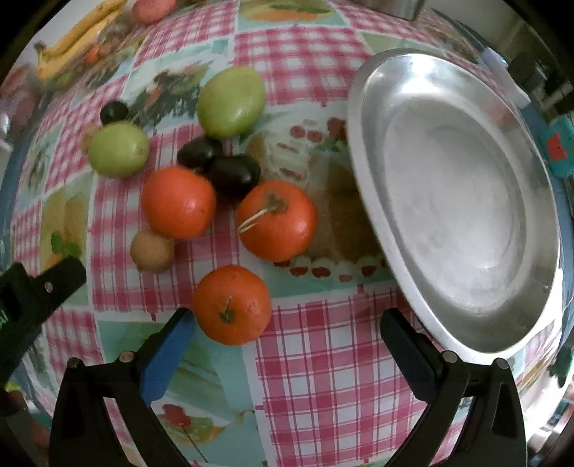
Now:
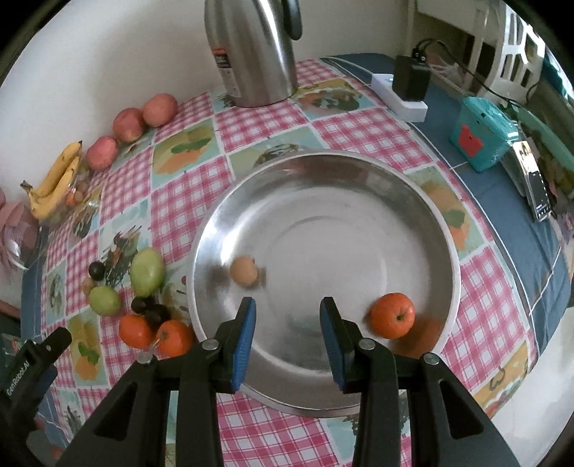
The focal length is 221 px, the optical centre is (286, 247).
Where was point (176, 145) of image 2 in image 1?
[278, 4]
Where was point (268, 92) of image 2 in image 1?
[397, 5]
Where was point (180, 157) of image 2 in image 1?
[286, 13]
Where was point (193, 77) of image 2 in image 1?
out of view
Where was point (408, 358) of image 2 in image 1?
on the gripper
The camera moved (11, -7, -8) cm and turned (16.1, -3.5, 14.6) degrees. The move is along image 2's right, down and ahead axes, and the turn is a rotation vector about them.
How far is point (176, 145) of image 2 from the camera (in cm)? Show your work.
Match in image 1: (278, 4)
Lens distortion: too large to triangulate
Depth by eye ≈ 30.1 cm
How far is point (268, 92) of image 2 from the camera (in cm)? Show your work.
Match in image 1: (397, 5)
Lens distortion: too large to triangulate
Depth by eye ≈ 28.9 cm
